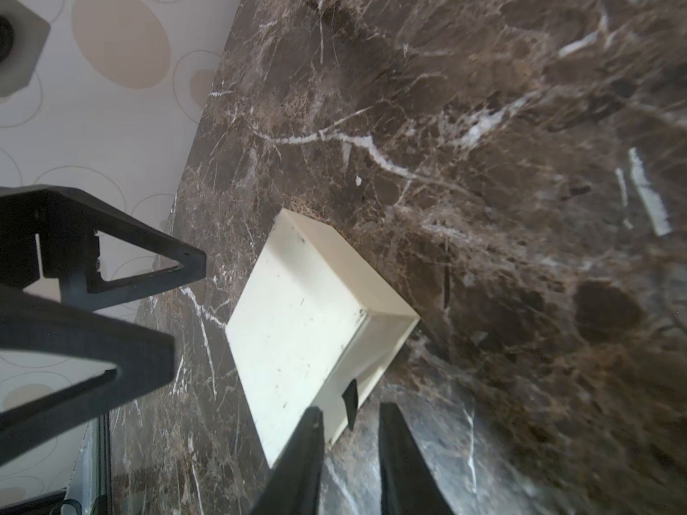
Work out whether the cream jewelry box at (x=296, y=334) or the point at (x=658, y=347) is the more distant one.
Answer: The cream jewelry box at (x=296, y=334) is further.
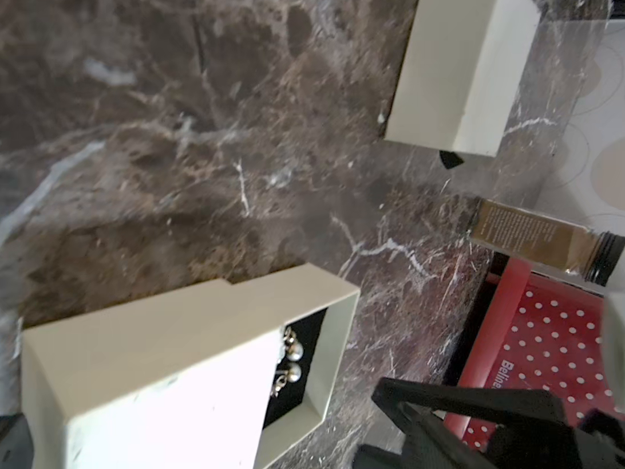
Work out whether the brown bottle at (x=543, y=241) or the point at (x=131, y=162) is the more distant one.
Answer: The brown bottle at (x=543, y=241) is further.
